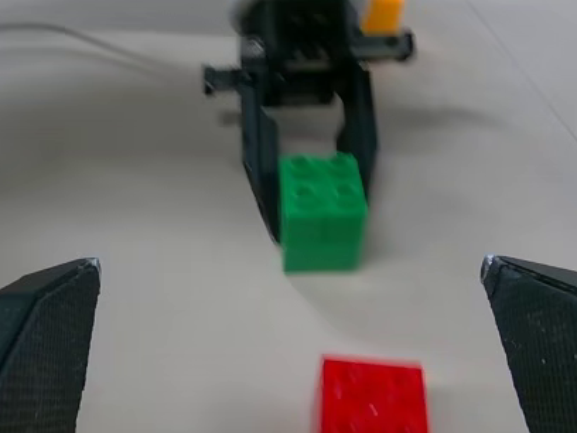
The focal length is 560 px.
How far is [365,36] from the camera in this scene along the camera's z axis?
25.9cm

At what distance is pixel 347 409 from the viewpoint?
165 millimetres

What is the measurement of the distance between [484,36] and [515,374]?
312mm

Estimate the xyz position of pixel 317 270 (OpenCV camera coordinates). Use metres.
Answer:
(0.011, 0.022, 0.231)

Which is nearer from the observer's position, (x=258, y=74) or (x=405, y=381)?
(x=405, y=381)

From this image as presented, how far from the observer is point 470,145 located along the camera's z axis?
28.7cm

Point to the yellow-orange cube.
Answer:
[385,2]

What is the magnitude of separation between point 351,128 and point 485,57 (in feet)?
0.445

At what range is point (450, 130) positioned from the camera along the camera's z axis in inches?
11.58

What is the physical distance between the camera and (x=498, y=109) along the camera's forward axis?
1.019ft

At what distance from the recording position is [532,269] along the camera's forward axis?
0.092 meters

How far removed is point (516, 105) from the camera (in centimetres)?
31.5

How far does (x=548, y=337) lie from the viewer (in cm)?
8.5

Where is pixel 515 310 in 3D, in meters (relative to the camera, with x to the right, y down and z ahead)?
(0.037, 0.015, 0.095)

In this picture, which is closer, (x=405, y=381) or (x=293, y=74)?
(x=405, y=381)

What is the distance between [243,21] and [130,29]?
0.121 meters
